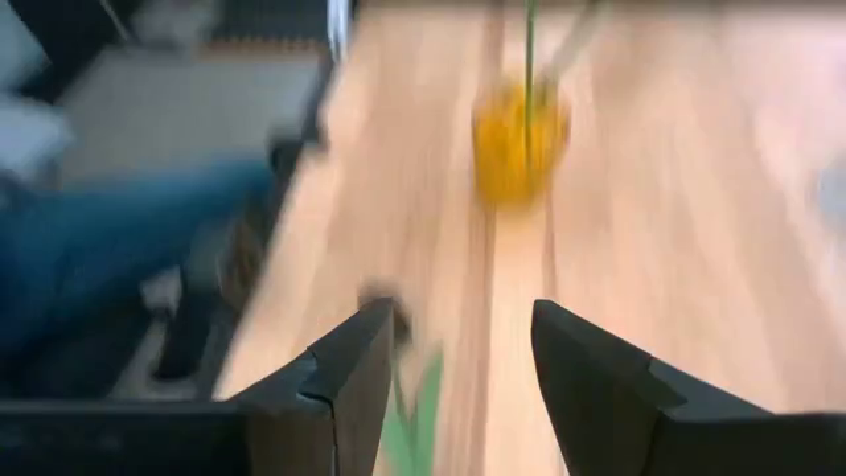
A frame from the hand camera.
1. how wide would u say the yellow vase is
6.7 cm
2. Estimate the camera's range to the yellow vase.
31.4 cm
